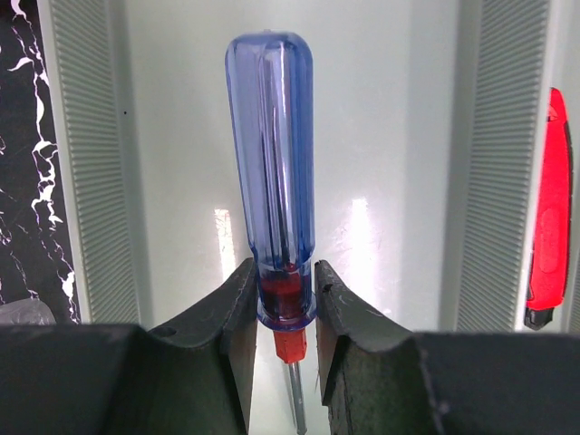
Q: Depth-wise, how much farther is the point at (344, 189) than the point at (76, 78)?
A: Approx. 4.0 centimeters.
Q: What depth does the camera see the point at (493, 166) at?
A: Approx. 14.3 centimeters.
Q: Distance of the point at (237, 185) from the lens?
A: Approx. 15.8 centimeters.
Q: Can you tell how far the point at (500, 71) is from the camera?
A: Approx. 13.6 centimeters.
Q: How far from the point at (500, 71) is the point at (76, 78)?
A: Approx. 15.6 centimeters.
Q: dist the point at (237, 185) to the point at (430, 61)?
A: Approx. 10.0 centimeters.
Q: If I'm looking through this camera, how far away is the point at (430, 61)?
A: Approx. 15.1 centimeters.
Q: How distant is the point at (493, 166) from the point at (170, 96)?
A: Approx. 13.7 centimeters.
